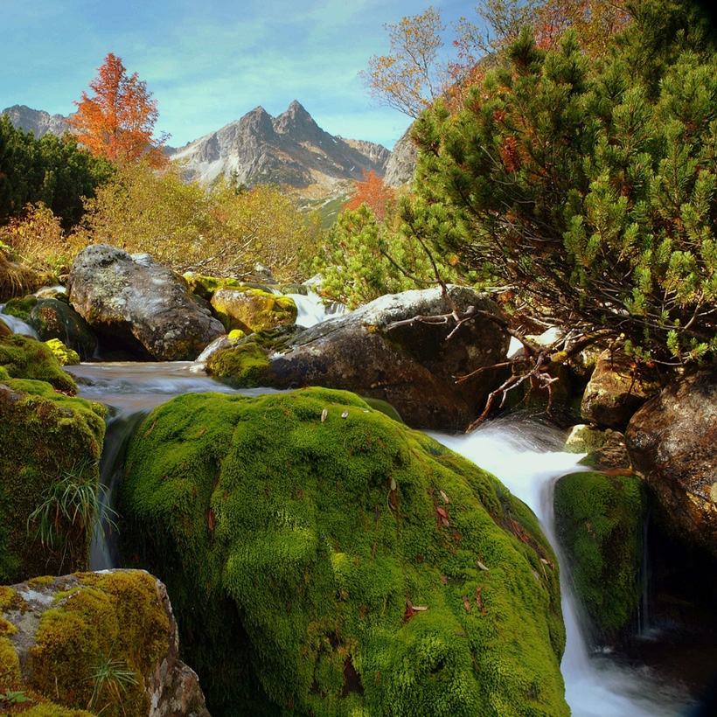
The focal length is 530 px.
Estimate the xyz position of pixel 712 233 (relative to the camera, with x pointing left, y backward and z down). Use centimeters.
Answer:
(-308, -458, -109)

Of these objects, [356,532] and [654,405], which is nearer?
[356,532]

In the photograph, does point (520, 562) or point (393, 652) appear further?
point (520, 562)

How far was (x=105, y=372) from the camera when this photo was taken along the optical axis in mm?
7840

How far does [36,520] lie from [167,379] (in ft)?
15.4

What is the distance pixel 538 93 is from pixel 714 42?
2159 mm

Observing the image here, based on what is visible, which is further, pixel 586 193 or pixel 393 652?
pixel 586 193

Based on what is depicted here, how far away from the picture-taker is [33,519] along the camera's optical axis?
2670 mm

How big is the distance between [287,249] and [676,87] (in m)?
23.9

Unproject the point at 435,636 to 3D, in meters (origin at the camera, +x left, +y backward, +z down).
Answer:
(-0.37, -2.54, 1.34)

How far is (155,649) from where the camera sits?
2248 mm

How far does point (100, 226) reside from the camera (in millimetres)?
18203

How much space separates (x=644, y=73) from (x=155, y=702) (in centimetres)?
705

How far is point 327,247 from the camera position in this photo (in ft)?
35.8

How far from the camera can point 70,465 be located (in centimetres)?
283

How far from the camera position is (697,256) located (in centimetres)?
481

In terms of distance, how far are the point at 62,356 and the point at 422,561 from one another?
750 centimetres

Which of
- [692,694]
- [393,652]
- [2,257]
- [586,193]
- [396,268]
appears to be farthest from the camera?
[2,257]

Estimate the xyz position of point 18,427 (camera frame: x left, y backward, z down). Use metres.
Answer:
(1.79, -2.78, 0.36)

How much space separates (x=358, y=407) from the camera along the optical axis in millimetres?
3689

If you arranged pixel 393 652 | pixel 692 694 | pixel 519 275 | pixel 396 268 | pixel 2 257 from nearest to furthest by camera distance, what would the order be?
1. pixel 393 652
2. pixel 692 694
3. pixel 519 275
4. pixel 396 268
5. pixel 2 257

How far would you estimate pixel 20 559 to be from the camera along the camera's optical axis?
2.58m

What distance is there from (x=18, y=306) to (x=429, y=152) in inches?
361
